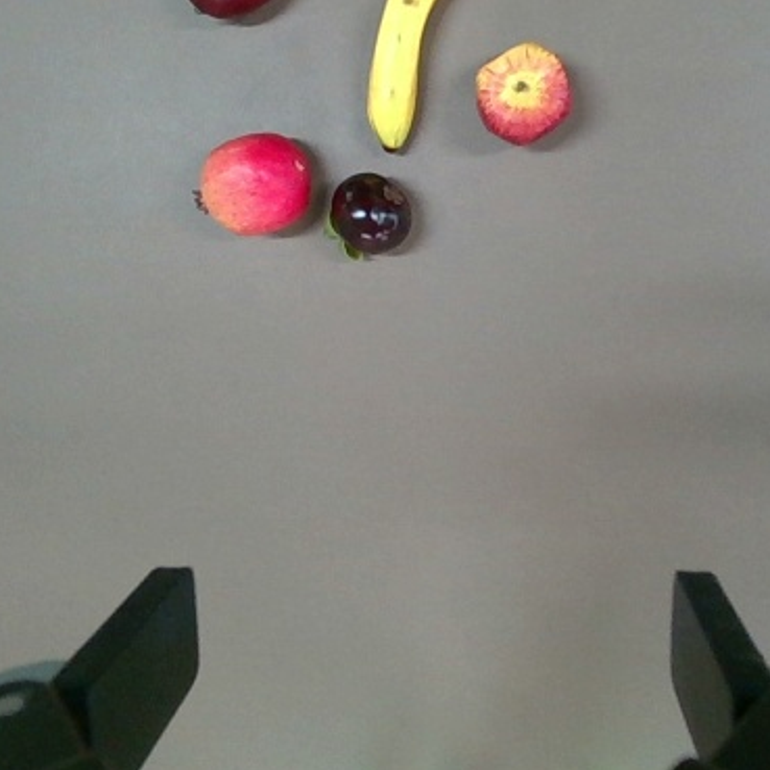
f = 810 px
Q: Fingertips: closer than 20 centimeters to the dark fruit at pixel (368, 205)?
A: no
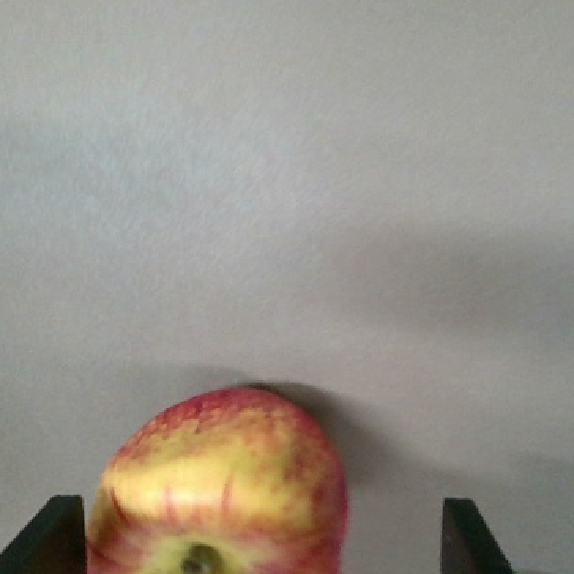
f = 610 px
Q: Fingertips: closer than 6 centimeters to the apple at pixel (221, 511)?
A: yes
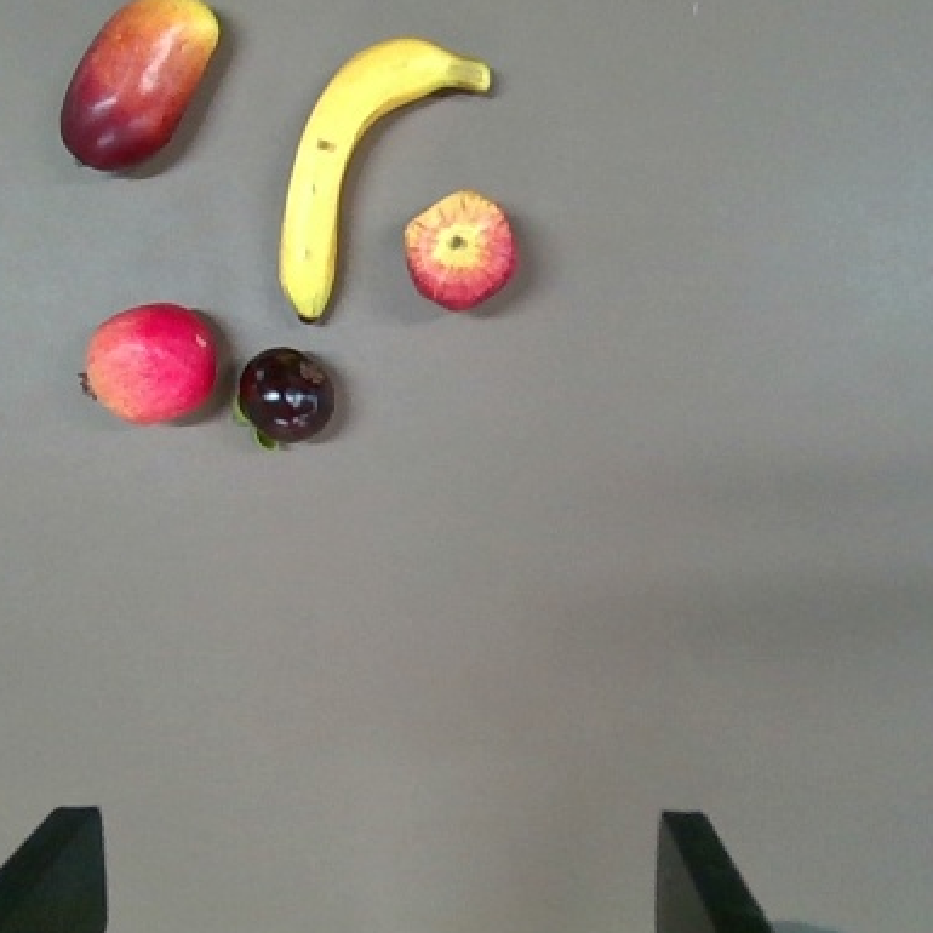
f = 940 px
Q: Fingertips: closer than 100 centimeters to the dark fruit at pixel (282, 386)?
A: yes
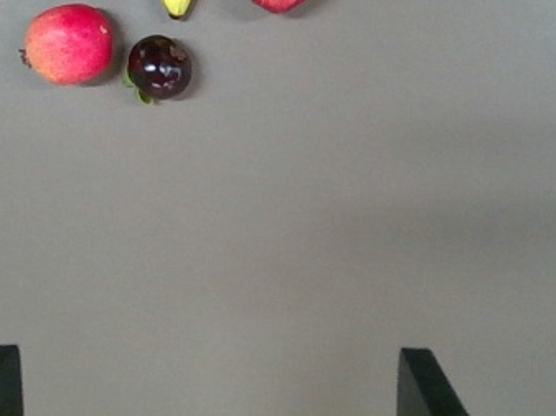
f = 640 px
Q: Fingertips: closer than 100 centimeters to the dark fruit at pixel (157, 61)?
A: yes
